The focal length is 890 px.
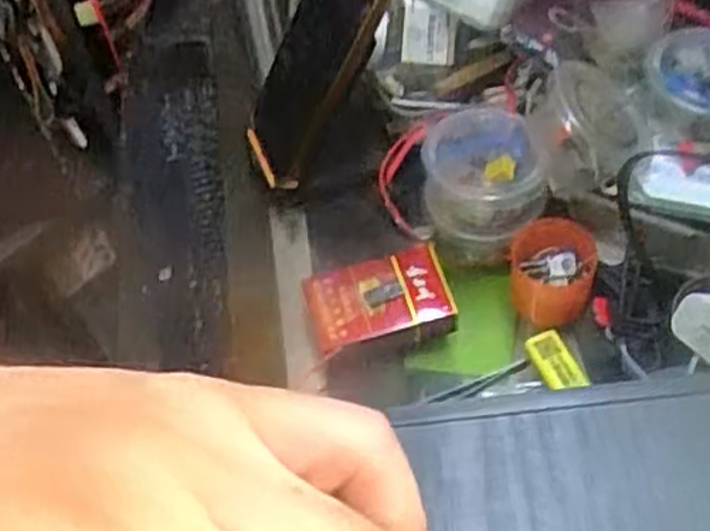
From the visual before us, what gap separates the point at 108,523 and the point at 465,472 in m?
0.117

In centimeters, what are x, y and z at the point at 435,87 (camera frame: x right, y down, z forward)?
(5.7, -12.5, 62.9)

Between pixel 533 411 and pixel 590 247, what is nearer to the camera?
pixel 533 411

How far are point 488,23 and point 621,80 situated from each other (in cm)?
9.7

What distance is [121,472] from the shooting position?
0.146 m

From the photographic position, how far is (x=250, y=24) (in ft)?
2.563

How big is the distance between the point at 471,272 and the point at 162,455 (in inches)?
18.02

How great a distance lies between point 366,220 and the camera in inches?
26.15

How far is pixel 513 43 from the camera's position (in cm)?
59.5

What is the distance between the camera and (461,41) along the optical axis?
0.623 m

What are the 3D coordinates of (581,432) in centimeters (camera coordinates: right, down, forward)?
(6.2, 4.6, 24.0)

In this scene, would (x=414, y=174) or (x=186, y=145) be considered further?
(x=186, y=145)

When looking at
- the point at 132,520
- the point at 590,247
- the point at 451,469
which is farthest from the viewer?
the point at 590,247

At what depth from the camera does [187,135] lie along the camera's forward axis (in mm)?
908

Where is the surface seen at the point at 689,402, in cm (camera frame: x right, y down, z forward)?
(9.4, 3.9, 24.2)

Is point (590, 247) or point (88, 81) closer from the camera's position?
point (590, 247)

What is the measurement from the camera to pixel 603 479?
0.232m

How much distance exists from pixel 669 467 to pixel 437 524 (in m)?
0.065

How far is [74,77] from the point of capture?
3.570 feet

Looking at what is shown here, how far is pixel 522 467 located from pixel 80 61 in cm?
95.6

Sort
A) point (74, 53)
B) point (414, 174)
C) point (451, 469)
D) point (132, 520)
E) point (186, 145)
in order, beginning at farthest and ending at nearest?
point (74, 53) → point (186, 145) → point (414, 174) → point (451, 469) → point (132, 520)

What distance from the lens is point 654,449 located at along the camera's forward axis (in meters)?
0.235

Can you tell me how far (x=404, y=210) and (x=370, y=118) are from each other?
7.0 cm
